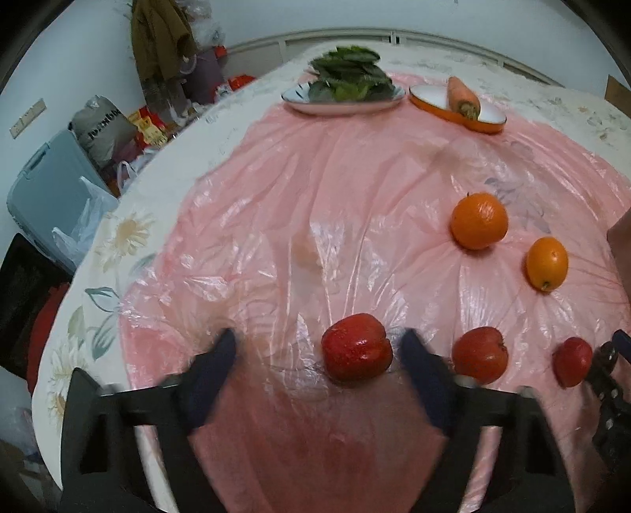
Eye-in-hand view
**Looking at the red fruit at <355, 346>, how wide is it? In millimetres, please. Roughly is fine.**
32

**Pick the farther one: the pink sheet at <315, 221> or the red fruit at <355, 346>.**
pink sheet

